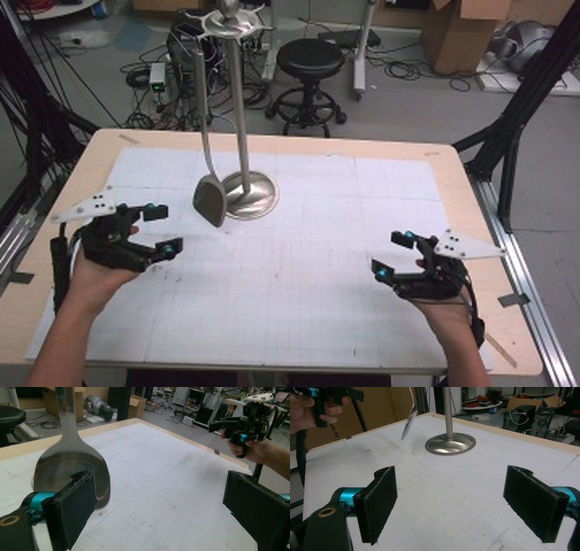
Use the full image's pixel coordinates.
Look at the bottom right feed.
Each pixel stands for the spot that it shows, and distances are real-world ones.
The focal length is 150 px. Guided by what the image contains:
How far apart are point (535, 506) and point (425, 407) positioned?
1728 millimetres

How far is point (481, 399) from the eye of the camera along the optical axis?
278.7cm

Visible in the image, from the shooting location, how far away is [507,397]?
2.827 metres

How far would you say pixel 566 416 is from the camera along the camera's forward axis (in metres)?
2.216

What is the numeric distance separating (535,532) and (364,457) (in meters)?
0.441

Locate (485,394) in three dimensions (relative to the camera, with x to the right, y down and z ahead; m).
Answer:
(1.014, -1.470, 2.933)

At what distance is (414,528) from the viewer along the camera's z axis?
21.8 centimetres

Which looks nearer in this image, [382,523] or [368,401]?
[382,523]

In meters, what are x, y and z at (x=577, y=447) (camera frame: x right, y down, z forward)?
(0.328, -0.049, 0.341)

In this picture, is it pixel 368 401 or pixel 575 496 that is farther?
pixel 368 401

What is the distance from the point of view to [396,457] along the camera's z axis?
15.94 inches

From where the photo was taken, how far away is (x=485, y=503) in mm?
238

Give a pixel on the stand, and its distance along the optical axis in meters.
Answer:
(449,443), 0.417 meters

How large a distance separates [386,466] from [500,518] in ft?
0.913

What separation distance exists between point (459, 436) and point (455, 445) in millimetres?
58

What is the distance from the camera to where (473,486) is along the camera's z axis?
0.274 meters

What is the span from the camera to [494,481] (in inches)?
11.02

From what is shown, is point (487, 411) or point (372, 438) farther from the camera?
point (487, 411)
